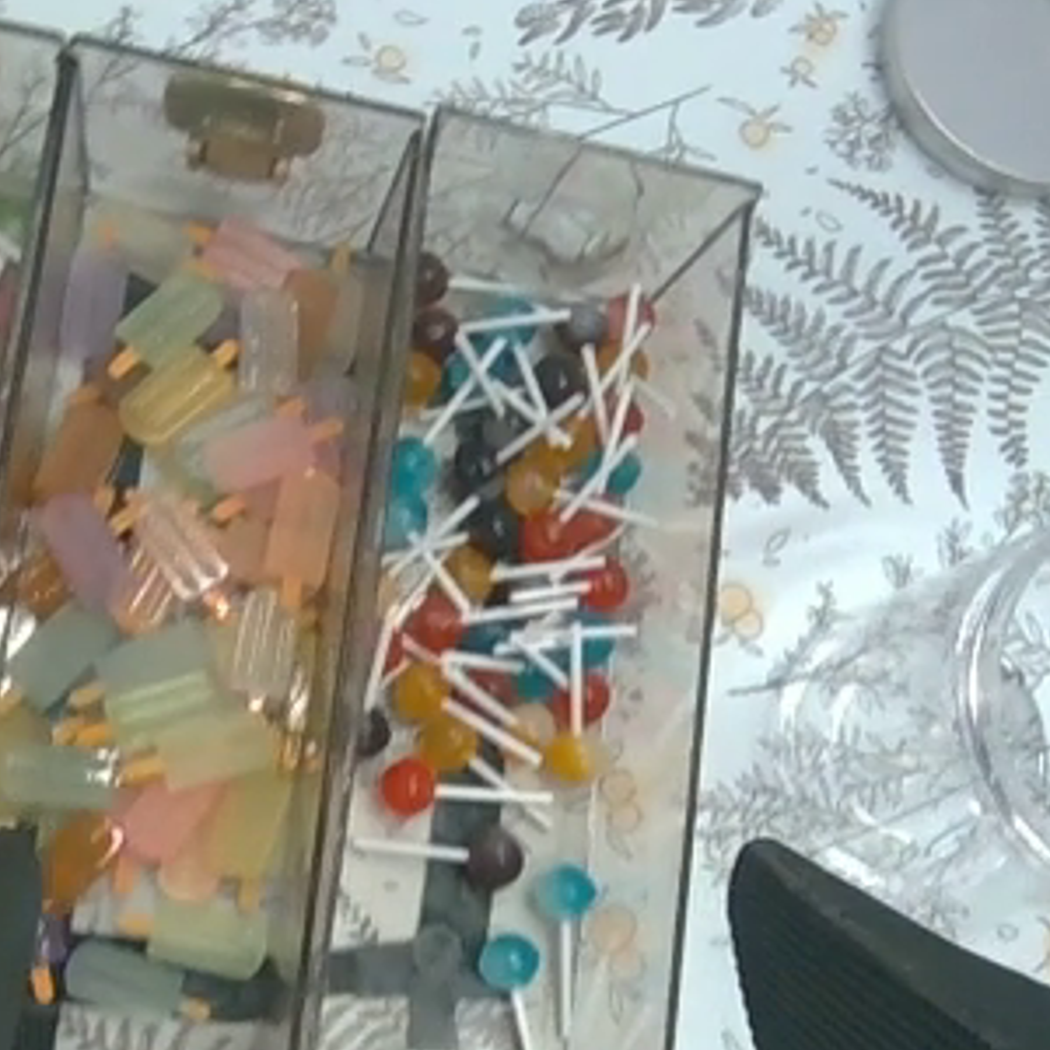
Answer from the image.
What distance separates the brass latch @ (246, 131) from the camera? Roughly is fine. 32 centimeters.
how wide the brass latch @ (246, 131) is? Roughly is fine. 3 centimeters.
